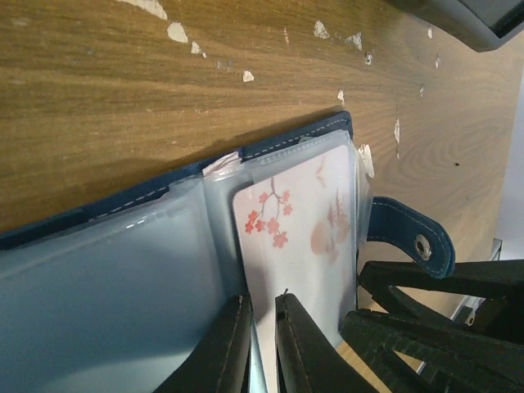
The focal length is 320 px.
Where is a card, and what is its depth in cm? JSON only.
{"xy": [295, 216], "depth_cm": 10.7}
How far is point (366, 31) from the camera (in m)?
0.131
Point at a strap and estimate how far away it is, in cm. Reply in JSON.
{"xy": [397, 225], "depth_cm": 13.2}
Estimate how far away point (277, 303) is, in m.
0.098
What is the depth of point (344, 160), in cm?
12.6
